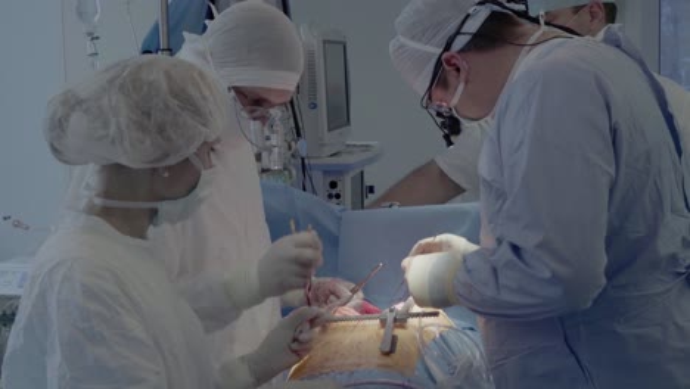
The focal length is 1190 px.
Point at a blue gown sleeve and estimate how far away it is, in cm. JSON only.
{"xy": [543, 196], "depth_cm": 181.6}
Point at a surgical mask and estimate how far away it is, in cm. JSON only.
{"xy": [168, 207], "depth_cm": 188.2}
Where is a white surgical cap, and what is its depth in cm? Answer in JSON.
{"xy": [136, 114], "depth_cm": 179.8}
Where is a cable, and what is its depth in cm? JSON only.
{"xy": [305, 159], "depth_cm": 344.3}
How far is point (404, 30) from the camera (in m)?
2.168
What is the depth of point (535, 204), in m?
1.823
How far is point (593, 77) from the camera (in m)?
1.847
